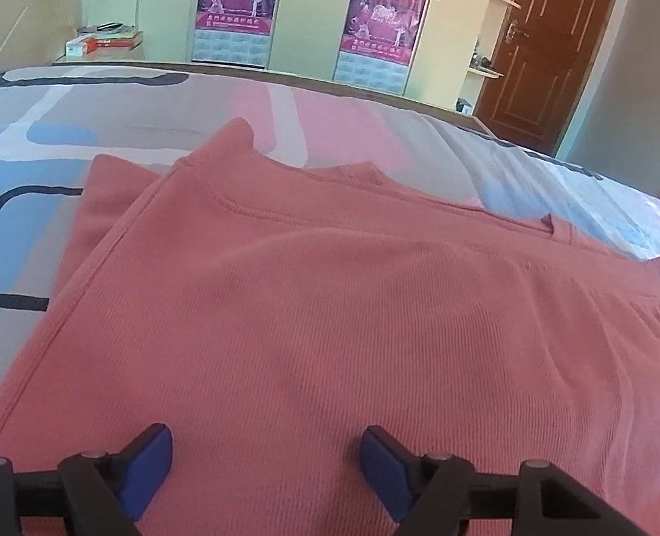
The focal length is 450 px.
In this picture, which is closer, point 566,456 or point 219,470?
point 219,470

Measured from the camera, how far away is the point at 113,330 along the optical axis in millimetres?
165

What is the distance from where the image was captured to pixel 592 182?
1.672ft

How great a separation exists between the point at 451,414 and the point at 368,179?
186 mm

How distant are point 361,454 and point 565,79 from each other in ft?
11.697

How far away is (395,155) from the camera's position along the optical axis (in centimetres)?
38.3

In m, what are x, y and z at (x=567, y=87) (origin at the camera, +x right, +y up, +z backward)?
(1.828, 1.408, -2.880)

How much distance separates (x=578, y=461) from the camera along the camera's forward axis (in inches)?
6.67

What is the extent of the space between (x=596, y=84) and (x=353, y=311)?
363.5 cm

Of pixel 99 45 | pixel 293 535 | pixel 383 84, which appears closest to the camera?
pixel 293 535

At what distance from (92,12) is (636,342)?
99.16 inches

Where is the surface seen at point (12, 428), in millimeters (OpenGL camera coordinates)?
(-106, -52, -117)

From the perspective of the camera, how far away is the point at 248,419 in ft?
0.495

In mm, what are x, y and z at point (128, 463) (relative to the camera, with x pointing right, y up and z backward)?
(-50, -49, -98)

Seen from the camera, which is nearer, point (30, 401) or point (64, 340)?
point (30, 401)

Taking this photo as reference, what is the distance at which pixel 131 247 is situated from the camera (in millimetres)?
202

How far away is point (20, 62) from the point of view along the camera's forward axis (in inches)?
50.19

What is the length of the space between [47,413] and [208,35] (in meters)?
2.346

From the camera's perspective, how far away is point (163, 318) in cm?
17.6

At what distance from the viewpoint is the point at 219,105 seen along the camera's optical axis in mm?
391

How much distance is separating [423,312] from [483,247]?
0.305 feet

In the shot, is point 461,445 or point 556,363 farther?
point 556,363

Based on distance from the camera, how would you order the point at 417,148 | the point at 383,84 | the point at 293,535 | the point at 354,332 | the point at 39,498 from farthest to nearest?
the point at 383,84, the point at 417,148, the point at 354,332, the point at 293,535, the point at 39,498
